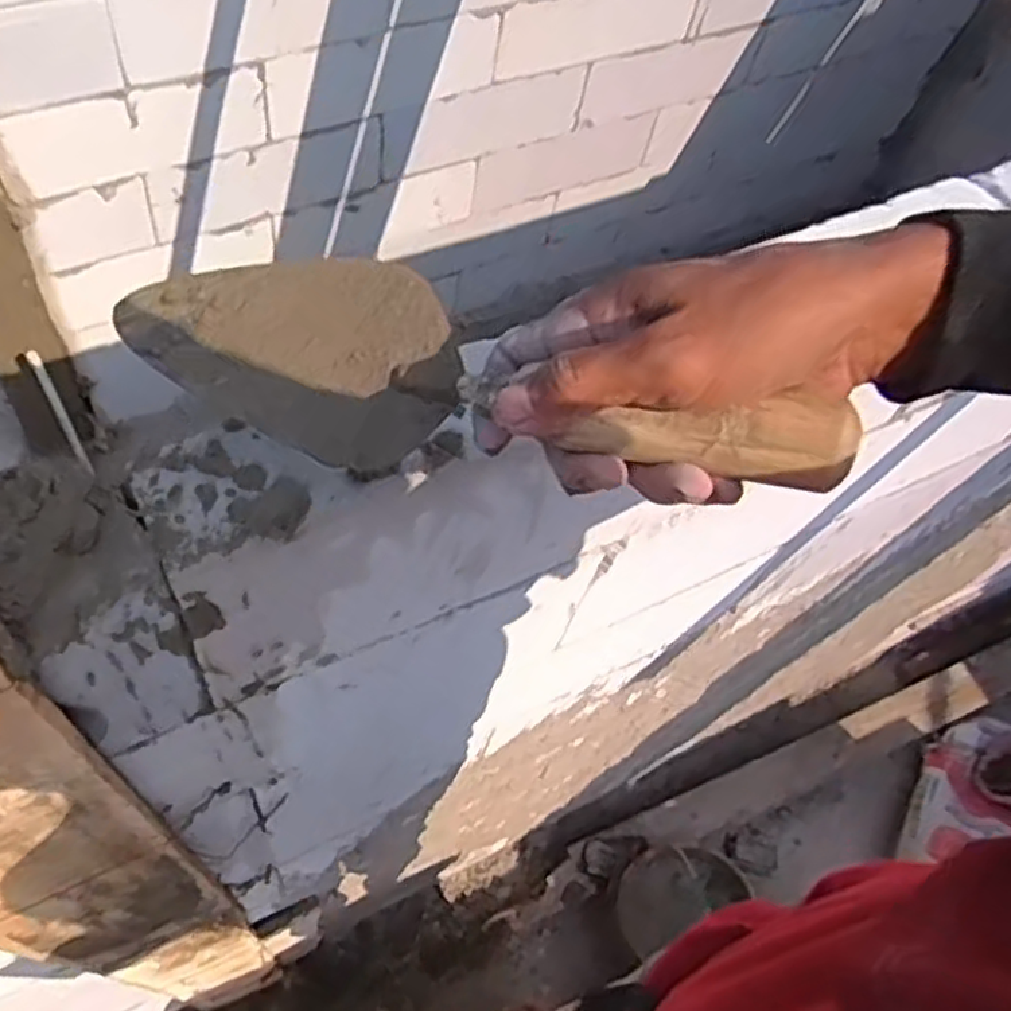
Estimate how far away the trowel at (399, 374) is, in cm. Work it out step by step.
Opposite edges: (153, 284), (829, 492)
True size ~ 30.7 cm
Size in pixels = sqrt((829 - 153)**2 + (492 - 284)**2) = 707 px
Focal length ~ 900 px
Distance from the camera = focal length * true size / size in pixels = 900 * 30.7 / 707 = 39.1 cm
